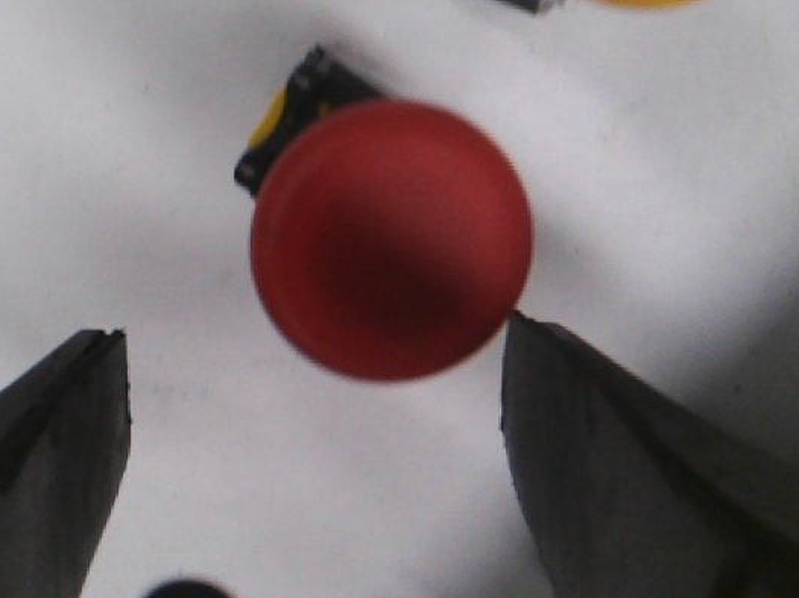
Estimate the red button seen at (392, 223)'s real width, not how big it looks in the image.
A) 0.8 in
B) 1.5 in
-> B
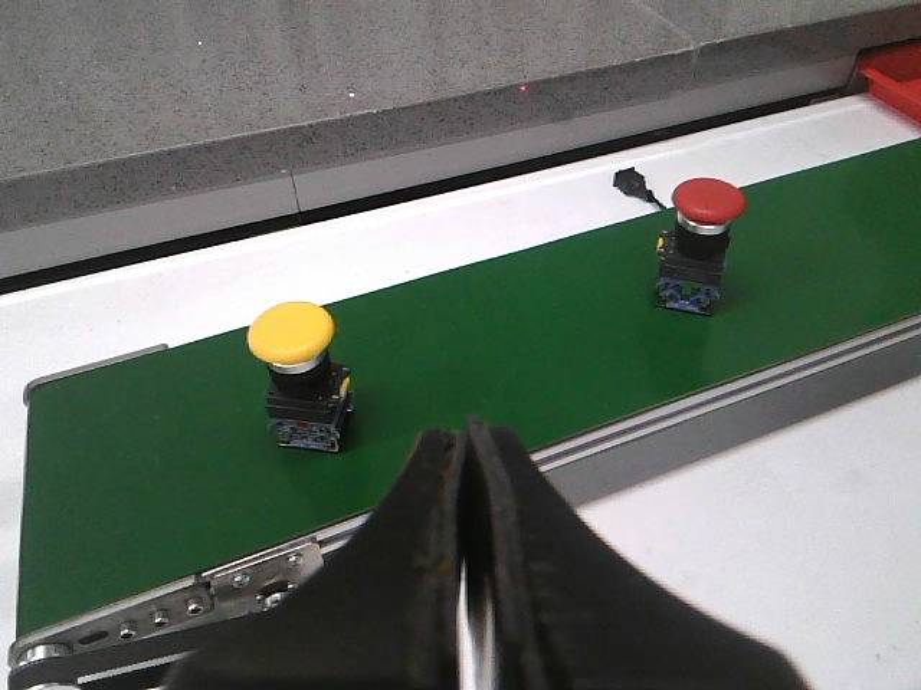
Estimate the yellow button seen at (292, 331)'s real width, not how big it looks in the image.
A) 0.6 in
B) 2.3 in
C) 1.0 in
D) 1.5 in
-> D
